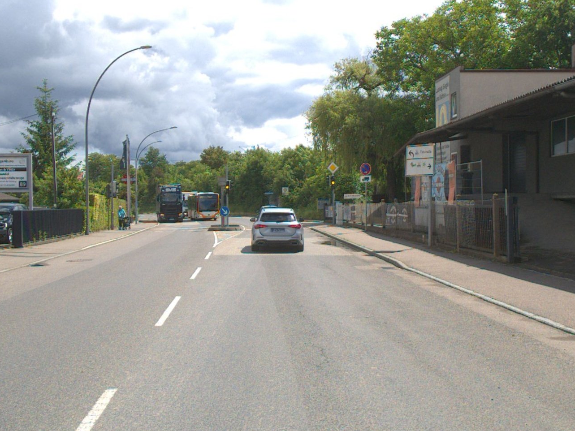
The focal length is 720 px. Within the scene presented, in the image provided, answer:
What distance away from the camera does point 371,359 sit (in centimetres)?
751

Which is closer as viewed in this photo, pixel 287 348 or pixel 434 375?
pixel 434 375

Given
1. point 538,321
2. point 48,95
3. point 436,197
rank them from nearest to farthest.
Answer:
1. point 538,321
2. point 436,197
3. point 48,95

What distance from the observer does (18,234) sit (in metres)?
27.4

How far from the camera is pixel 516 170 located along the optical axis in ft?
105

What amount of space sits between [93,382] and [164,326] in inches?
119

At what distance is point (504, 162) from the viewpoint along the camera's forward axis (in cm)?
3256

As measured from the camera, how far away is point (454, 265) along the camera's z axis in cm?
1819

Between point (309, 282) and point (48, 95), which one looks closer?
point (309, 282)

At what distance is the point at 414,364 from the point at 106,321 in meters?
4.45

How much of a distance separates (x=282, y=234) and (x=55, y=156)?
65.5 ft

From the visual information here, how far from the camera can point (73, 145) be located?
1889 inches

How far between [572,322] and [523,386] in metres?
3.88

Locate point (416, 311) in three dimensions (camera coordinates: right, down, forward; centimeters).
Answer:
(197, 139, 1114)

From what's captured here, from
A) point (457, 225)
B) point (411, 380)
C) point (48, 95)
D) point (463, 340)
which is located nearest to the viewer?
point (411, 380)

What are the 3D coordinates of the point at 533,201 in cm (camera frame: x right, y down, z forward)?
(867, -47, 2562)

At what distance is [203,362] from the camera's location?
23.4ft

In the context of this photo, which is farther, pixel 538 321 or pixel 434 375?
pixel 538 321

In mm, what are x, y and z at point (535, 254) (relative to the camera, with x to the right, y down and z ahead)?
(6204, 921, 18197)

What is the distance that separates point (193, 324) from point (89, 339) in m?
1.54

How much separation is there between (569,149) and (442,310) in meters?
17.4

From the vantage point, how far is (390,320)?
10133mm

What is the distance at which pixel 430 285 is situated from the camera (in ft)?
49.1
